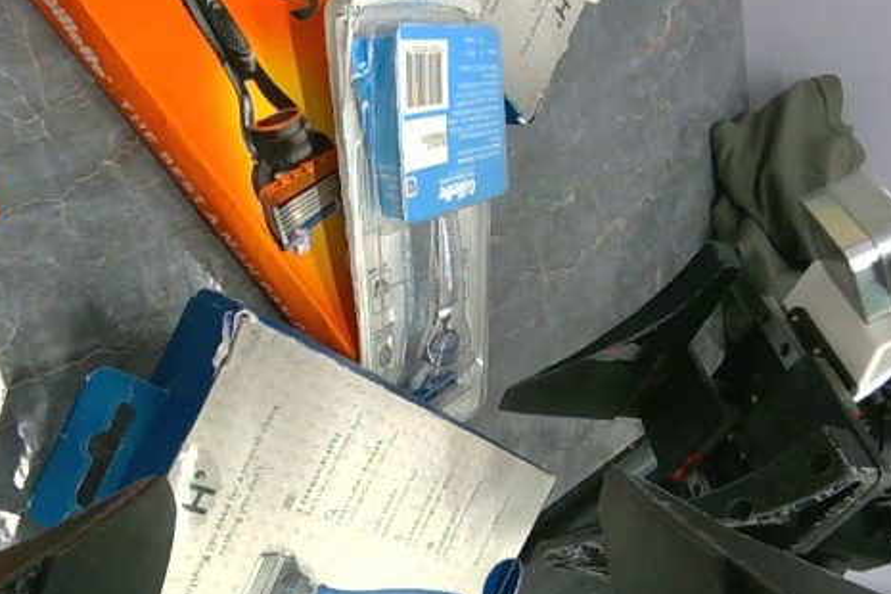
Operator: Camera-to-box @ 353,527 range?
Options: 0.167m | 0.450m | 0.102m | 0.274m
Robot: 0.274m
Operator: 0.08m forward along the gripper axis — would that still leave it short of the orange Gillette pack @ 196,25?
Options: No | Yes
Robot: Yes
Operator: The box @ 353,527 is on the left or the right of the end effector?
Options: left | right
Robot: left
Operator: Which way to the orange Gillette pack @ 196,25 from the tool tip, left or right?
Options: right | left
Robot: left
